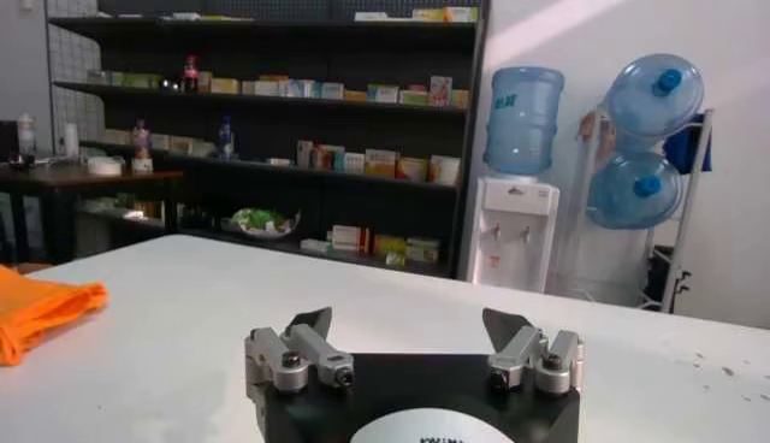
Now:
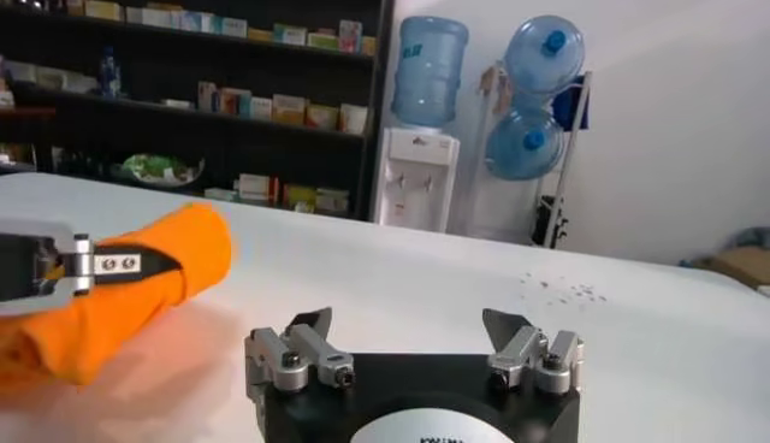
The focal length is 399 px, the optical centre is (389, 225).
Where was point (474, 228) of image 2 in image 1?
[577, 280]
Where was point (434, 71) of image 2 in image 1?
[529, 120]
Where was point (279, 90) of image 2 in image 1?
[372, 145]
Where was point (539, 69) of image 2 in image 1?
[648, 110]
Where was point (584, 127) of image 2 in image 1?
[706, 169]
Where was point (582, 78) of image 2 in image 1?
[702, 117]
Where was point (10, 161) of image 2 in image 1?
[144, 217]
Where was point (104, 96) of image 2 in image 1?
[219, 159]
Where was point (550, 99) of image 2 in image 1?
[662, 141]
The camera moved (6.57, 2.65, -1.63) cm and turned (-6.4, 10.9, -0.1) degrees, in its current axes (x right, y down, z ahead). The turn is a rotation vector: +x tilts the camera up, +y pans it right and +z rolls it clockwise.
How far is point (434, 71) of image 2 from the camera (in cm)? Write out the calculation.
In image 1: (529, 120)
Lens distortion: small
Corrected for the turn = (529, 120) rotated by (6.4, -10.9, 0.1) degrees = (452, 77)
Disparity in x = 452 − 434 = 18 px
Pixels from centre = 452 − 389 = 63 px
Depth = (focal length × move right − pixels from centre × move ahead) ÷ disparity = (399 × 6.57 − 63 × (-1.63)) ÷ 18 = (2621.43 − (-102.69)) ÷ 18 = 2724.12 ÷ 18 = 151.3 cm
